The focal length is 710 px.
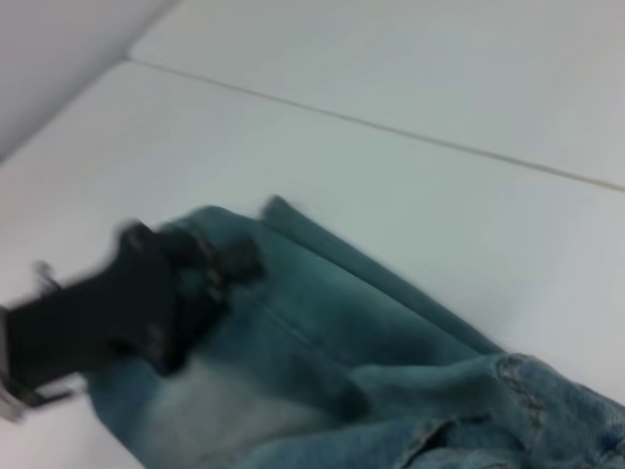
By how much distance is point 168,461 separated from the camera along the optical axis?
449mm

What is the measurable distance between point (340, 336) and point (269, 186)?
197 millimetres

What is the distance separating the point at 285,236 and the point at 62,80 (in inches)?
18.58

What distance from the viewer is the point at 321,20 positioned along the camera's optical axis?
757 mm

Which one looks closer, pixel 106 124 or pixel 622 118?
pixel 622 118

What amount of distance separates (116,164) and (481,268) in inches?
16.97

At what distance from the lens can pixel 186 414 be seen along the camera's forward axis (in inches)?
18.31

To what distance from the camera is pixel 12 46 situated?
2.680 ft

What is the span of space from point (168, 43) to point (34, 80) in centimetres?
16.2

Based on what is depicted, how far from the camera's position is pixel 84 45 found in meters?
0.878

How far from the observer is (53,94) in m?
0.872

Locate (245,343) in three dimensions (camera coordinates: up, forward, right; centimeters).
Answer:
(-7.4, 48.1, -4.5)

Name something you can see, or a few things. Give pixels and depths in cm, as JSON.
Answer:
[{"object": "denim", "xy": [331, 393], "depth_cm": 42.7}]

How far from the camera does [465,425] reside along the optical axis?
36.7 cm

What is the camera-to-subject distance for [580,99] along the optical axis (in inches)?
20.43

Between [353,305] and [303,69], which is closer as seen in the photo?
[353,305]

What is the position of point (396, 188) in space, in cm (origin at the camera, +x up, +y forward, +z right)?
(3.5, 53.9, 6.4)

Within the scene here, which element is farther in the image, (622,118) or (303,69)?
(303,69)
